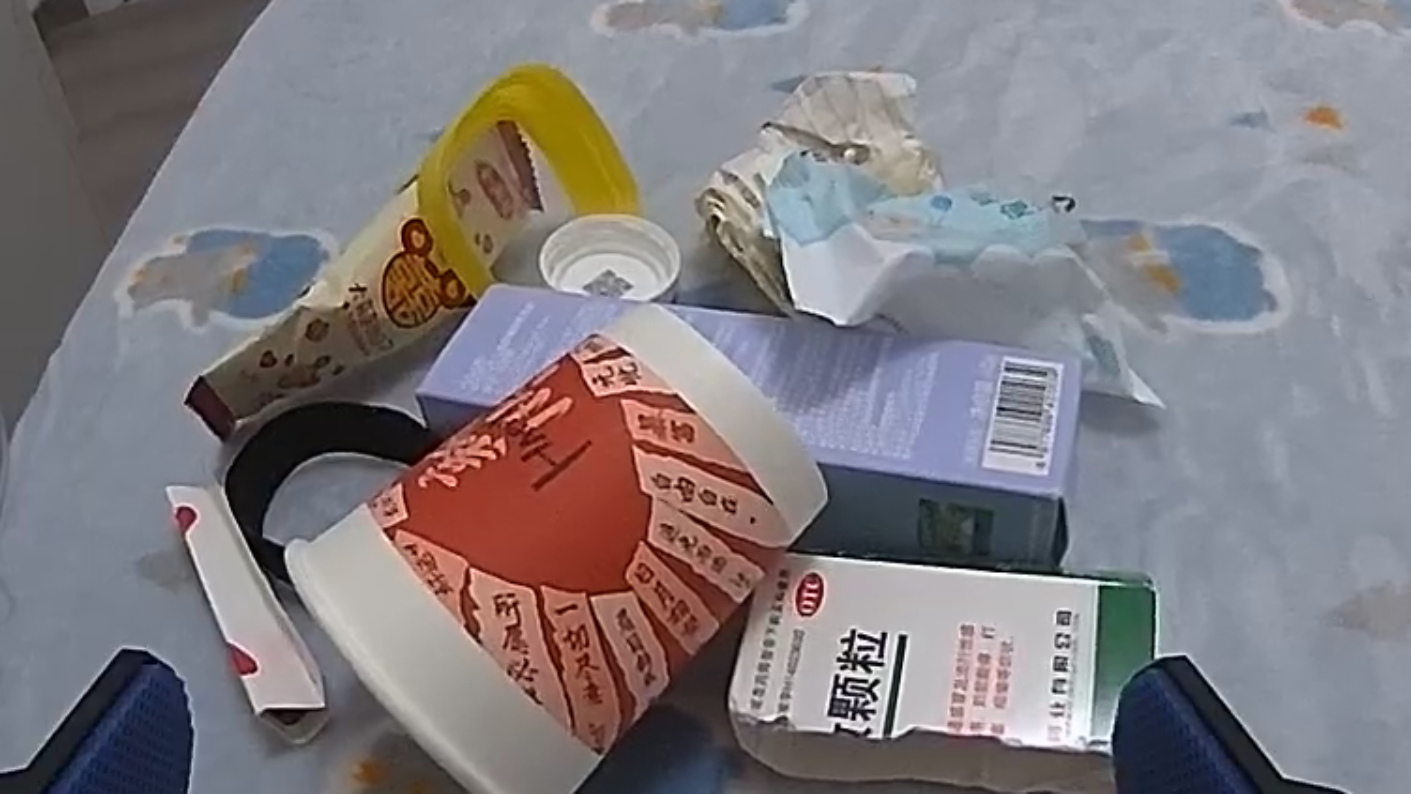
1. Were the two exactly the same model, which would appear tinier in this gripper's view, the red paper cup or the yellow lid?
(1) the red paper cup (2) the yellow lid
(2)
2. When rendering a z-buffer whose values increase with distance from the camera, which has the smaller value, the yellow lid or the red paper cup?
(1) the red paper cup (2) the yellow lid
(1)
